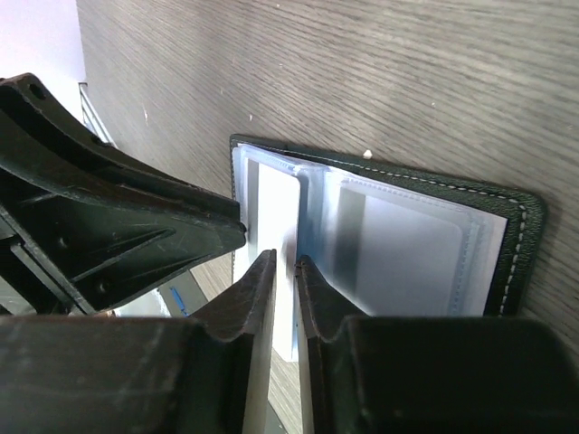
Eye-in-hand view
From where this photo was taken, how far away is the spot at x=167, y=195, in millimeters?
Along the camera's viewing axis, the spot at x=167, y=195 is 177 mm out.
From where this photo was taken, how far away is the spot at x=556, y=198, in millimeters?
Along the camera's viewing axis, the spot at x=556, y=198 is 81 mm out.
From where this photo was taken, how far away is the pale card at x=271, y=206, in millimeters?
Along the camera's viewing axis, the pale card at x=271, y=206 is 165 mm out.
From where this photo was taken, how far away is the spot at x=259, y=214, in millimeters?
Along the camera's viewing axis, the spot at x=259, y=214 is 177 mm out.
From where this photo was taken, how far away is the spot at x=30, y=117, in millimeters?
Along the camera's viewing axis, the spot at x=30, y=117 is 151 mm out.
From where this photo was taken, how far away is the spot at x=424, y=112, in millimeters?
Along the camera's viewing axis, the spot at x=424, y=112 is 103 mm out.
